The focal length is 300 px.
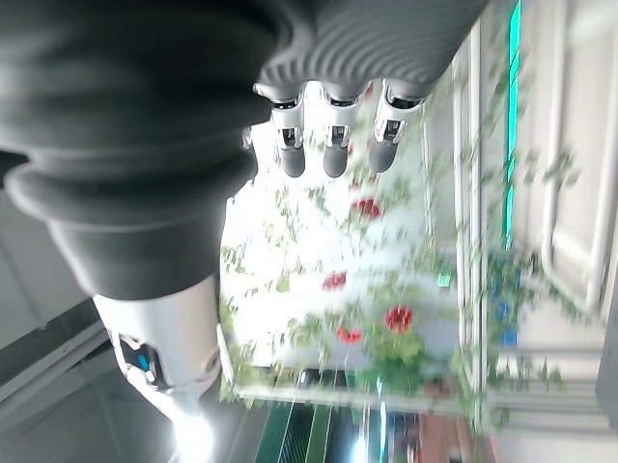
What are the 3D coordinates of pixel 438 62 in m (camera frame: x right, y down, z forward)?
(0.041, -0.053, 0.088)

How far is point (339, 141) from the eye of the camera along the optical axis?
17.4cm

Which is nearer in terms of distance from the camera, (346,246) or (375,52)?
(375,52)

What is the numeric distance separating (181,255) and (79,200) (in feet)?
0.083

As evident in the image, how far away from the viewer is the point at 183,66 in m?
0.056

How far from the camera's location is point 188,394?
5.07 inches

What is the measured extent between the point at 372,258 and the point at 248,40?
0.810 meters

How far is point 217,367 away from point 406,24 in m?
0.139

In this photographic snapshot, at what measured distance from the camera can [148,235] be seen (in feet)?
0.239

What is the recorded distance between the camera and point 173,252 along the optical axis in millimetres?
78

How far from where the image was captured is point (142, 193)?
0.213 ft

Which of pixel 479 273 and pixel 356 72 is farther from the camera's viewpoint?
pixel 479 273

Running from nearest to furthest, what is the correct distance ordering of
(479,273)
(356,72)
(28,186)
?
1. (28,186)
2. (356,72)
3. (479,273)

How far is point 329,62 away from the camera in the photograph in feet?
0.274

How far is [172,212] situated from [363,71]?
2.63 inches

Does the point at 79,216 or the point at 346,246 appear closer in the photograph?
the point at 79,216

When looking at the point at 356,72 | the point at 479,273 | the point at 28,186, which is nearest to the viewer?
the point at 28,186

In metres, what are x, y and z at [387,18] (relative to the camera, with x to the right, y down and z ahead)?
(0.022, -0.053, 0.071)

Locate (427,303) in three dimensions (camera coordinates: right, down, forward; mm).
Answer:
(364, 157, 837)

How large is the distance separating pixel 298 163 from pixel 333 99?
56 mm

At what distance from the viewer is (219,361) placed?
137 millimetres

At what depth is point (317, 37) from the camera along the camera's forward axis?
75 millimetres
